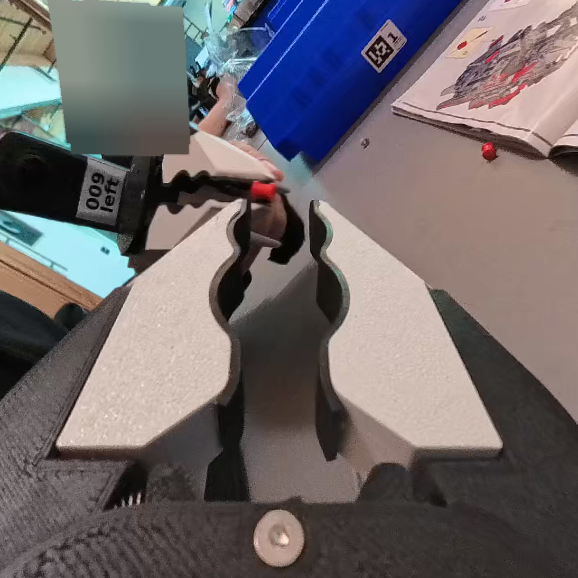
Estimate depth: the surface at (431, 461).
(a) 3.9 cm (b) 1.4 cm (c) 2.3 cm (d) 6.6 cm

d

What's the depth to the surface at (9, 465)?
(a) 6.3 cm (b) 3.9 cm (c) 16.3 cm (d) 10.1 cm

a

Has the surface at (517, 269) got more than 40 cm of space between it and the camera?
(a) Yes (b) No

b

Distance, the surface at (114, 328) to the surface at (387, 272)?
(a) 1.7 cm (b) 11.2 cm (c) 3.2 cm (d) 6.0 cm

d

